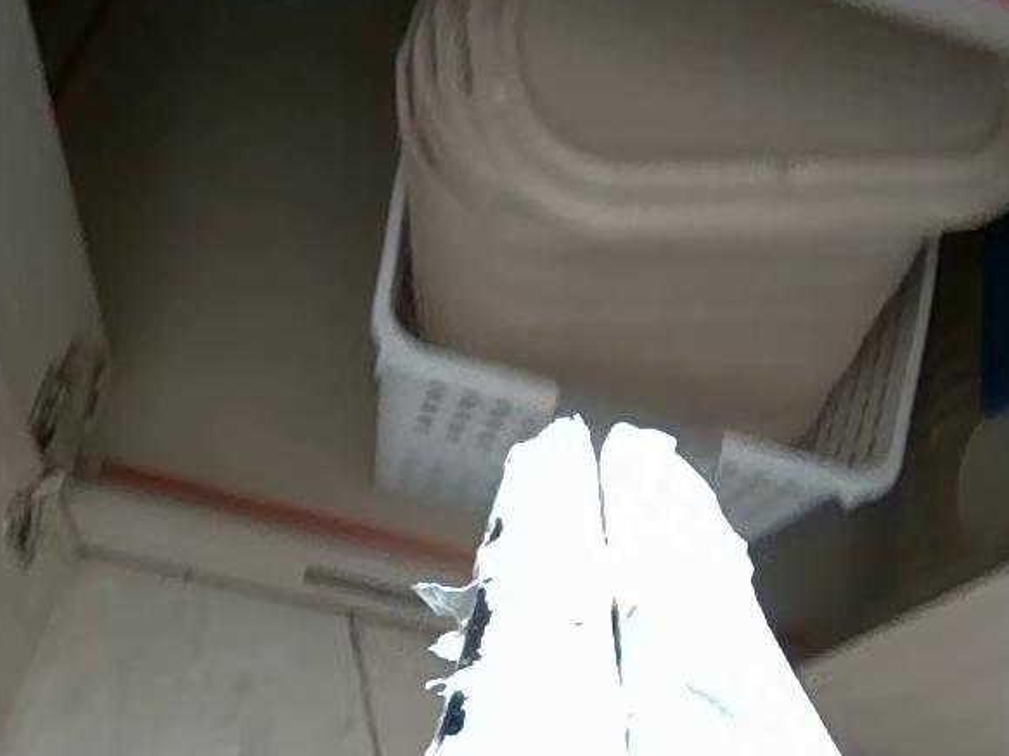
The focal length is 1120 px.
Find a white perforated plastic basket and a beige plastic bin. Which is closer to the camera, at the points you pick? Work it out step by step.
White perforated plastic basket: at (466, 405), depth ≈ 54.0 cm
Beige plastic bin: at (696, 146), depth ≈ 41.3 cm
Depths: 41.3 < 54.0
Answer: beige plastic bin
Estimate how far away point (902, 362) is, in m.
0.554
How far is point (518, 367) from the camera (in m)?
0.537
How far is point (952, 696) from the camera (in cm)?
58.1
